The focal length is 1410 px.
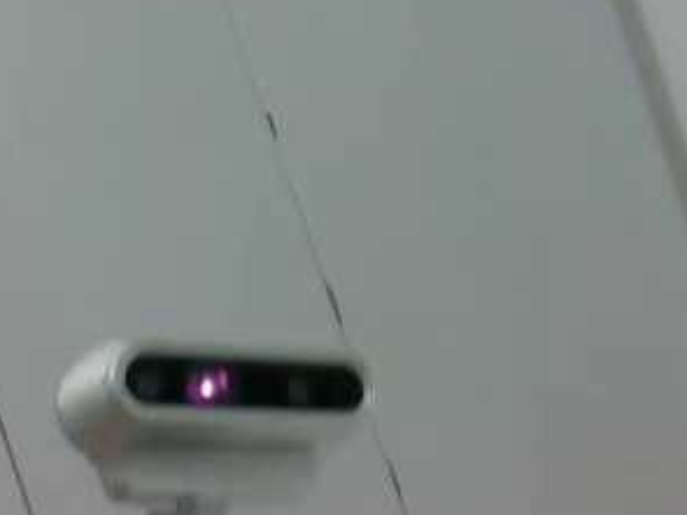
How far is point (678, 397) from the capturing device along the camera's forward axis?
1.514m

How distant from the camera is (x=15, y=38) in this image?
1496 mm

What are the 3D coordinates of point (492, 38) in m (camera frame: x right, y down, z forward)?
(0.156, -0.230, 1.476)

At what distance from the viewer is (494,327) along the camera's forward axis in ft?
4.976

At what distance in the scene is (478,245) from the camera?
1.507 m

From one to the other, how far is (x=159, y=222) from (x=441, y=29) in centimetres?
36.7

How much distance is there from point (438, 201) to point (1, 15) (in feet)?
1.670

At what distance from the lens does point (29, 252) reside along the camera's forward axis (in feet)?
5.006

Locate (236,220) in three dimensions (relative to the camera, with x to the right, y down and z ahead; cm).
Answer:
(-11.6, -4.0, 151.6)

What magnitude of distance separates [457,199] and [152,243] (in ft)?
1.092

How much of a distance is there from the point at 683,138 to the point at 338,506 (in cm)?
53.6

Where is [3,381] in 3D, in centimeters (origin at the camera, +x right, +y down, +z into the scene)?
(-37.2, 13.5, 154.1)

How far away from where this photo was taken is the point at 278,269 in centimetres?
152.0

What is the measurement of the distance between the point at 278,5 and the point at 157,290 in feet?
1.095

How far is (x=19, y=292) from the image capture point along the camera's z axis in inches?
60.28

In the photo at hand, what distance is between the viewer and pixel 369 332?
5.001ft

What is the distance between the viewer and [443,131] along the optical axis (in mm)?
1493

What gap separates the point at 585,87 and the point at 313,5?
0.299m
